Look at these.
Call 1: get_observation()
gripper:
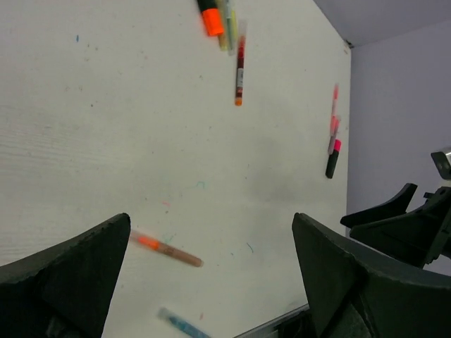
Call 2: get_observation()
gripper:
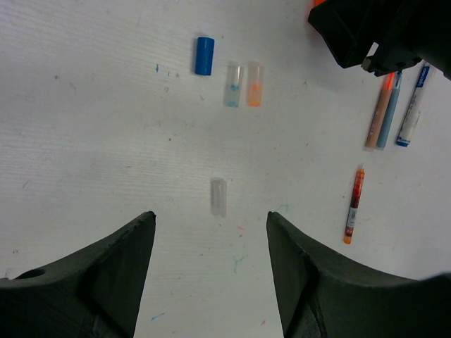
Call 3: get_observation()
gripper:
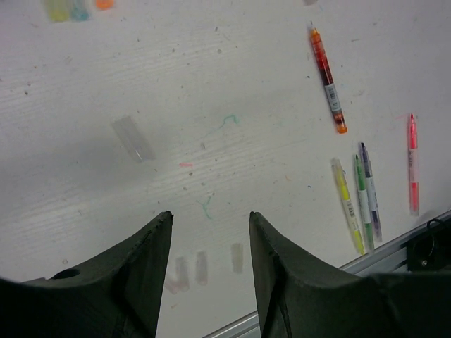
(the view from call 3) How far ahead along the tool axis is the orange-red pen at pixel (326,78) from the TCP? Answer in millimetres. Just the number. 183
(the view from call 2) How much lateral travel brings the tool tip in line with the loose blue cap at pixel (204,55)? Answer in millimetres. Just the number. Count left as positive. +13
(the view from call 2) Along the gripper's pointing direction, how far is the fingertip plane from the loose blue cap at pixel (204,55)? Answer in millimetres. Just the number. 153
